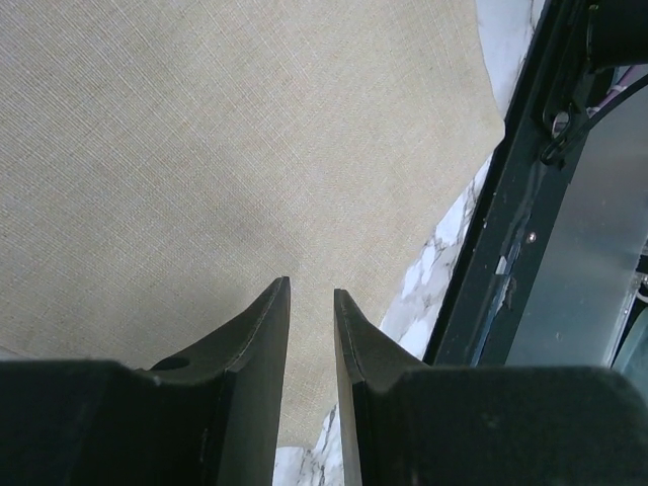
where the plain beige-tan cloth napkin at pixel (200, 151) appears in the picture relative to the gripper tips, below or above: above
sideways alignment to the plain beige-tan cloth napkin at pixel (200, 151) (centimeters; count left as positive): 4.3
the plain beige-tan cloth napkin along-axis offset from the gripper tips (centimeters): 4.8
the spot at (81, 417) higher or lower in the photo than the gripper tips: lower
